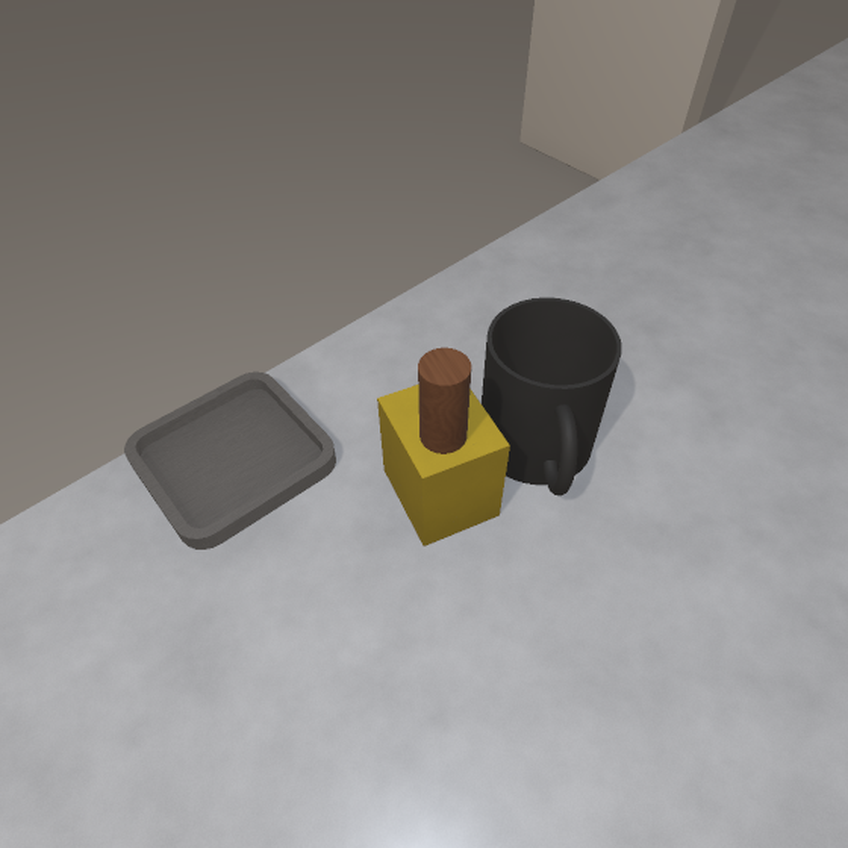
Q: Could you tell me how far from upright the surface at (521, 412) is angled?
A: ~0 degrees
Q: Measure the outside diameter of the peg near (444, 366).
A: ~2.9 centimetres
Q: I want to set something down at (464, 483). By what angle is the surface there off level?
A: ~90 degrees
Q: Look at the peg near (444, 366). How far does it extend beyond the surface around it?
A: ~5.9 centimetres
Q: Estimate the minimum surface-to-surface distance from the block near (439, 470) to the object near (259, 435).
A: ~3.6 centimetres
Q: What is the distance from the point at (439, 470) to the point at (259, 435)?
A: ~17.8 centimetres
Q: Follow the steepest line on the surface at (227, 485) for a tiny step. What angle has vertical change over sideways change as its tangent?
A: ~0 degrees
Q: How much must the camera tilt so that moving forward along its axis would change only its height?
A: ~40 degrees
